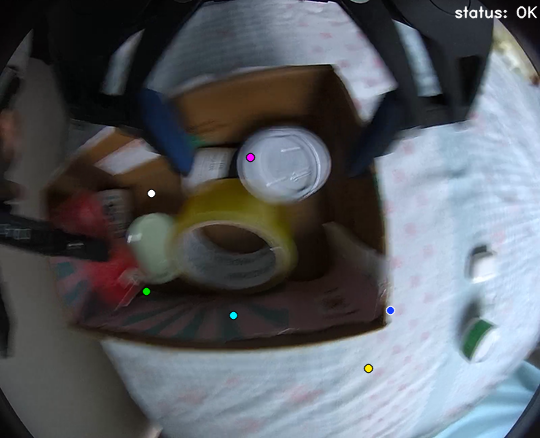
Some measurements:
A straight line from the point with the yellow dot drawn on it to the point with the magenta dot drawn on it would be 28.2 centimetres long.
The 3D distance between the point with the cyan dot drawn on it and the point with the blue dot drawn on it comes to 17.7 centimetres.
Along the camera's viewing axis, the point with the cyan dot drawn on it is 15.3 centimetres out.
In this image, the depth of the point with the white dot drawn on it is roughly 21.2 centimetres.
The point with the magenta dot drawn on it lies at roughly 13.2 centimetres from the camera.
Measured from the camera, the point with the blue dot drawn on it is 20.1 centimetres away.
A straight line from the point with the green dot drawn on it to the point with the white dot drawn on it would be 12.0 centimetres long.
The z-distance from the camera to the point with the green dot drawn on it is 21.5 centimetres.
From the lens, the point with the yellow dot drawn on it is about 20.6 centimetres away.
